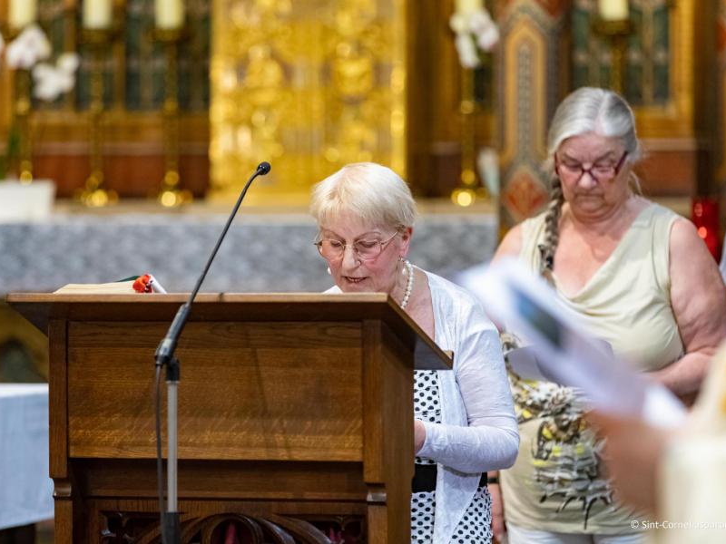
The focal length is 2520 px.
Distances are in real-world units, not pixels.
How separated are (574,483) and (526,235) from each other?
2.56 feet

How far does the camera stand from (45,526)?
37.4ft

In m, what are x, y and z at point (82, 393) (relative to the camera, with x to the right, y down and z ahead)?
(-0.57, 0.25, 5.11)

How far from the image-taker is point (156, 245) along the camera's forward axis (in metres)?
11.0

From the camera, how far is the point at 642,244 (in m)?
6.47

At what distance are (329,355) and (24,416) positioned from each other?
322 centimetres

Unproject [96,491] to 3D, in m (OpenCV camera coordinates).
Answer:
(-0.55, 0.45, 5.16)

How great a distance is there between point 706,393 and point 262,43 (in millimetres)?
9705

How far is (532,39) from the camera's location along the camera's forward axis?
10.4 m

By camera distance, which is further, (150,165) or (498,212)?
(150,165)

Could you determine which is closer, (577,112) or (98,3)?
(577,112)

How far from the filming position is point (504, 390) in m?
5.67

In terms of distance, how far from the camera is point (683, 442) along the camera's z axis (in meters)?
2.71

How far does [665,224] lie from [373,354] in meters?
1.87

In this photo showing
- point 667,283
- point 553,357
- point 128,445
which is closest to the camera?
point 553,357

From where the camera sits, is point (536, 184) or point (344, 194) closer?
point (344, 194)

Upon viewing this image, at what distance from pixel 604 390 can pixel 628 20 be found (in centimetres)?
810

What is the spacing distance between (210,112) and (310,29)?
0.67m

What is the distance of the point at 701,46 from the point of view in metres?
11.0

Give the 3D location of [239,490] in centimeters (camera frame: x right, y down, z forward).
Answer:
(-25, 43, 500)

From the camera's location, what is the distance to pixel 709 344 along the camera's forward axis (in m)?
6.34

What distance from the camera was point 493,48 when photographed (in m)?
11.6

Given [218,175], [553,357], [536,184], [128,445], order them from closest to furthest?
1. [553,357]
2. [128,445]
3. [536,184]
4. [218,175]
